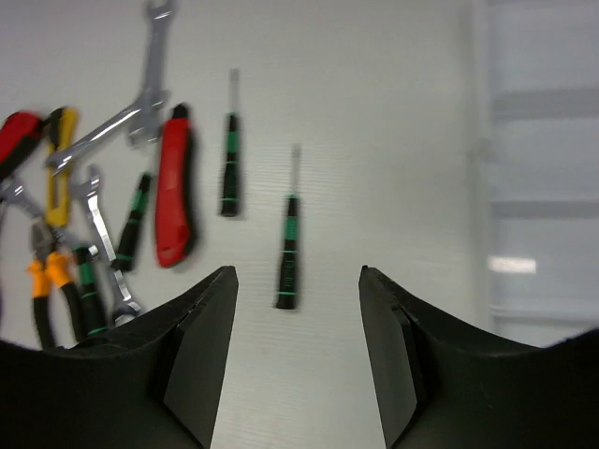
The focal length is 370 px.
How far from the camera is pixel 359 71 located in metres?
0.326

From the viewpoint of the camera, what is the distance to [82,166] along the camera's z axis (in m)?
0.381

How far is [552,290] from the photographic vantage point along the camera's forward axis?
0.269 meters

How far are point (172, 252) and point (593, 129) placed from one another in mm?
351

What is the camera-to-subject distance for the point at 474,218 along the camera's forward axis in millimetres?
288

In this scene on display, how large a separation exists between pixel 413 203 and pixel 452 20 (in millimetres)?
163

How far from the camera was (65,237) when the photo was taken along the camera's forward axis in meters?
0.374

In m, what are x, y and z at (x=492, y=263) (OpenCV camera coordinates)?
(0.150, 0.031, 0.280)

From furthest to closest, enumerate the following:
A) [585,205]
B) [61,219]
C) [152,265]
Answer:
[61,219] → [152,265] → [585,205]

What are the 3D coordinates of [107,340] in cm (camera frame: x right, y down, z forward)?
(-3.9, 2.4, 7.6)

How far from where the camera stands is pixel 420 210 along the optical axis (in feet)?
0.982

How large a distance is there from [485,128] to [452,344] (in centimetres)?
27.5

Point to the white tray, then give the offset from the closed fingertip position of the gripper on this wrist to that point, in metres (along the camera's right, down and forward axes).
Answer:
(538, 154), offset (0.187, -0.073, 0.133)

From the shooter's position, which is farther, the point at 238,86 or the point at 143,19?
the point at 143,19

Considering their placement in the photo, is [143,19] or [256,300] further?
[143,19]

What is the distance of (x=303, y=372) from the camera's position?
0.997ft

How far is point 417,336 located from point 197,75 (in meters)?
0.356

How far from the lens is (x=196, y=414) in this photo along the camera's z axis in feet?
0.307
